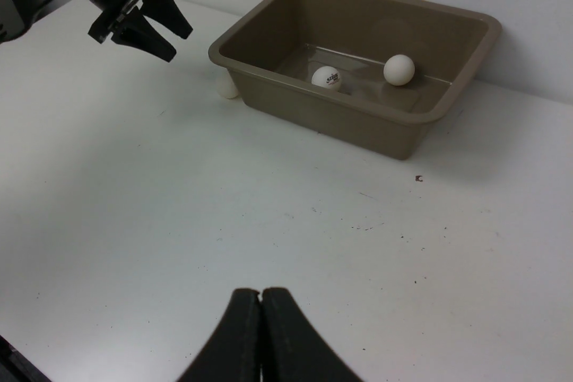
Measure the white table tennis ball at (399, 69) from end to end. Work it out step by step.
Physical size ≈ 4.0 cm
Edges: (399, 54), (399, 85)
Size in pixels = 85 - 54 = 31 px
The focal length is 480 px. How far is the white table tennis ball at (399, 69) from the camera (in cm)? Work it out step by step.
Depth = focal length × physical size / size in pixels = 480 × 4.0 / 31 = 61.9 cm
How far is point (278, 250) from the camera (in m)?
0.516
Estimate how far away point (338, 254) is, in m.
0.503
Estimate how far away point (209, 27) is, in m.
0.835
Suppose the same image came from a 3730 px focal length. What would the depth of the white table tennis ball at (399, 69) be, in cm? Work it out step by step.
Depth = focal length × physical size / size in pixels = 3730 × 4.0 / 31 = 481.3 cm
